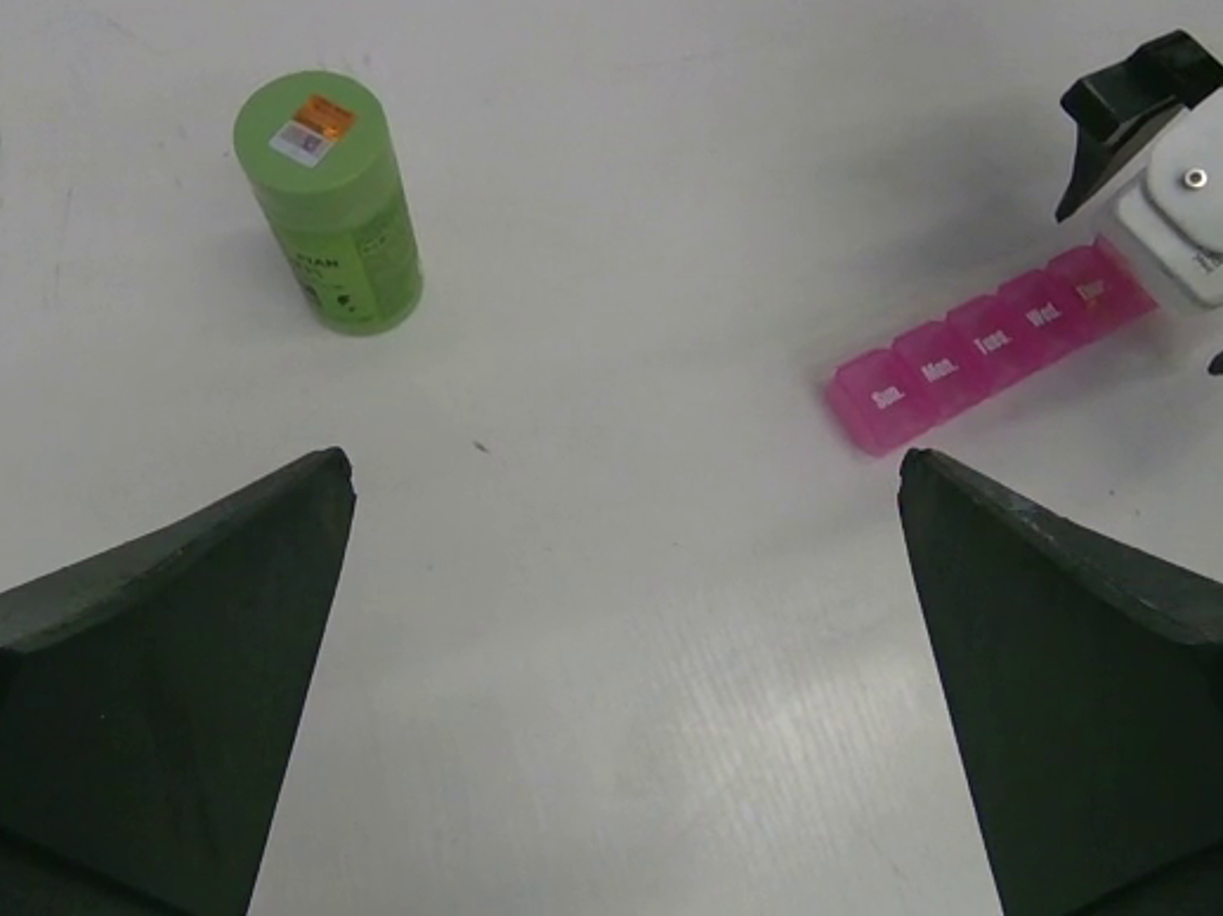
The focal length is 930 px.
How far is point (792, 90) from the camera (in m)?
0.458
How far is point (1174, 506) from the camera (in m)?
0.384
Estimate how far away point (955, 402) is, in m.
0.377
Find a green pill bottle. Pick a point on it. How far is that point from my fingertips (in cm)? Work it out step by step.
Where the fingertips would meet: pixel (623, 470), depth: about 14.9 cm
Green pill bottle: pixel (315, 154), depth: about 29.6 cm
Ahead = object depth - fingertip depth = 29.6 - 14.9 = 14.7 cm
Right of the fingertips: about -10.1 cm
Down from the fingertips: about -8.4 cm
Total distance = sqrt(ahead^2 + right^2 + down^2) = sqrt(14.7^2 + (-10.1)^2 + (-8.4)^2) = 19.7 cm
